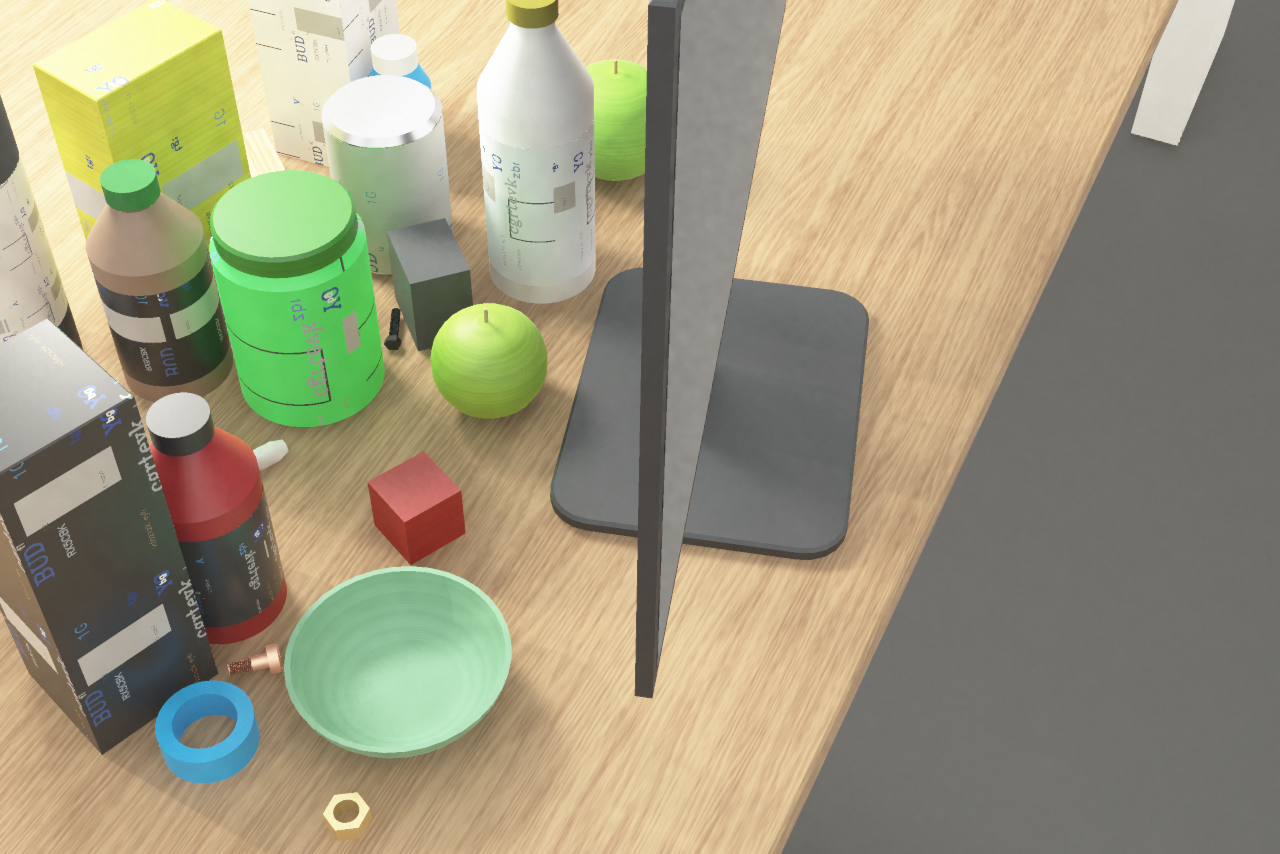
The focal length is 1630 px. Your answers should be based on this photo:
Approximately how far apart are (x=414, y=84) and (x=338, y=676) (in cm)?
38.9

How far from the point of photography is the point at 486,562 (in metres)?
0.899

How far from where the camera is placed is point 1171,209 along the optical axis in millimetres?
2576

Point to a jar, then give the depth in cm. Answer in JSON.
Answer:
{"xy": [297, 297], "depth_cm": 88.7}

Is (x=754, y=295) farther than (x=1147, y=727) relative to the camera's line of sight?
No

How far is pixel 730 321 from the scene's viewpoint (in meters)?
1.021

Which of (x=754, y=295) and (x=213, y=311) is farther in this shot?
(x=754, y=295)

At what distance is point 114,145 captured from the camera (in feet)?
3.039

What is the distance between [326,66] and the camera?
1074 mm

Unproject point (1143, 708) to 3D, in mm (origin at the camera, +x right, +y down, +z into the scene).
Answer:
(598, 334, 1931)

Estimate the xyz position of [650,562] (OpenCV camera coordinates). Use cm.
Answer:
(0.4, 5.4, 64.7)

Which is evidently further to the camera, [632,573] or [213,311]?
[213,311]

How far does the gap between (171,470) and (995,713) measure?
4.429 feet

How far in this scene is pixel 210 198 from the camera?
100.9 centimetres

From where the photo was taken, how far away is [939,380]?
1.002 meters

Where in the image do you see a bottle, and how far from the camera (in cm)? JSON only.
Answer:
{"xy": [157, 287], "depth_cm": 91.4}

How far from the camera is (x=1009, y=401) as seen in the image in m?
2.279

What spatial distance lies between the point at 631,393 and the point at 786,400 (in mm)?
93

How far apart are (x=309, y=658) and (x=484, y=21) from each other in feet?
2.027
